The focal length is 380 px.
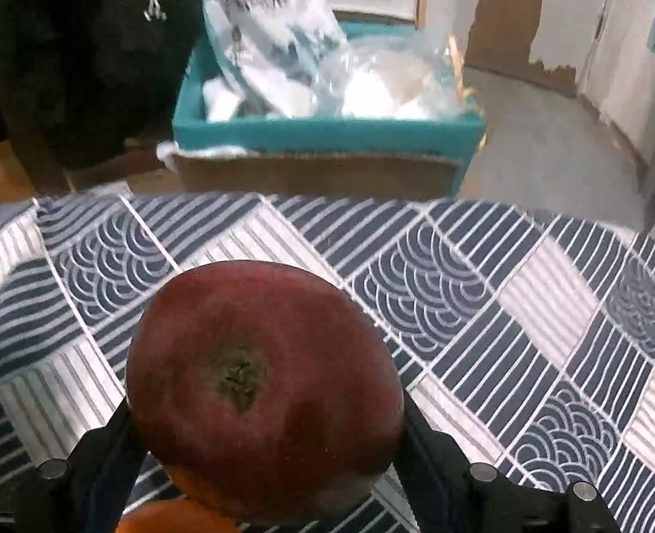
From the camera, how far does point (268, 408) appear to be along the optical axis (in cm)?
7.7

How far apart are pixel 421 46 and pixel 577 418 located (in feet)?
1.227

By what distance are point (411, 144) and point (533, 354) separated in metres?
0.265

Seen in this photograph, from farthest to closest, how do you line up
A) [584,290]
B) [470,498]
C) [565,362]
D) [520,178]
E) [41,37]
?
[520,178] > [41,37] > [584,290] > [565,362] > [470,498]

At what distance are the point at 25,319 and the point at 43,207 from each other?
101 mm

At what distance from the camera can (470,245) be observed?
25.2 cm

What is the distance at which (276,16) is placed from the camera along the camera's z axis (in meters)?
0.387

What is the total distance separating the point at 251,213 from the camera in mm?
248

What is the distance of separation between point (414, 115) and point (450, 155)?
6.2cm

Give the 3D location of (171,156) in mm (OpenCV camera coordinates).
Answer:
(-172, -127, 395)

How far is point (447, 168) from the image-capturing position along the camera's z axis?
43.7 centimetres

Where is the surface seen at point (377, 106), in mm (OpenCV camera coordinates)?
(62, -183, 413)

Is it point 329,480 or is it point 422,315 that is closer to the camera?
point 329,480

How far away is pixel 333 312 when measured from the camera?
0.089 meters

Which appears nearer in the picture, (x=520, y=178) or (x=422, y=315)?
(x=422, y=315)

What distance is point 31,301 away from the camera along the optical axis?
199mm

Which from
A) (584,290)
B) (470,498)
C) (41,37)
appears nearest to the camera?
(470,498)

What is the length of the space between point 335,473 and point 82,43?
61.7cm

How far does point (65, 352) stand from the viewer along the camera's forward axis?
0.192m

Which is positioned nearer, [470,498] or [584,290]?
[470,498]

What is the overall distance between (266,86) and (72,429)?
0.399m

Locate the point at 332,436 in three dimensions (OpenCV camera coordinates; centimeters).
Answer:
(0.2, 3.7, 7.9)

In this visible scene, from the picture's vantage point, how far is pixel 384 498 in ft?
0.584
